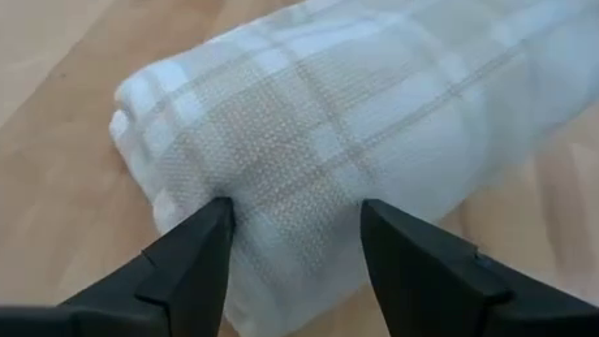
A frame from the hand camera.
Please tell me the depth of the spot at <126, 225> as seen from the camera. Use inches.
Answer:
~5.5 in
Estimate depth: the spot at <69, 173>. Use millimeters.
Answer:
~143 mm
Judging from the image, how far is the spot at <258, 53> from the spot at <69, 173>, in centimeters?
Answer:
~8.0 cm
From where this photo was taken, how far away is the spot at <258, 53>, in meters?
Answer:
~0.128 m
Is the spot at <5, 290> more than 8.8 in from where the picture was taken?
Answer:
no
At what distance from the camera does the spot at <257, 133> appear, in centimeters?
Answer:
~11.4 cm
